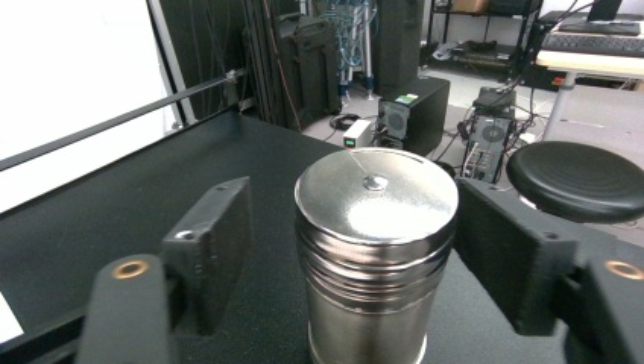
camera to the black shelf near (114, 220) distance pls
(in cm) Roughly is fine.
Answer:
The camera is 20cm from the black shelf near (114, 220).
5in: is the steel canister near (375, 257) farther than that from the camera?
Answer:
no
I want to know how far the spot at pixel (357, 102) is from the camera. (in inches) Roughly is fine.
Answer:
Depth: 90in.
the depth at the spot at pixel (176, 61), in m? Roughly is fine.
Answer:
It's roughly 1.70m from the lens.
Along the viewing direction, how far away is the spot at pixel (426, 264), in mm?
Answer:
I'd say 66mm.
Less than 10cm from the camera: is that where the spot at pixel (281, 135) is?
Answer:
no
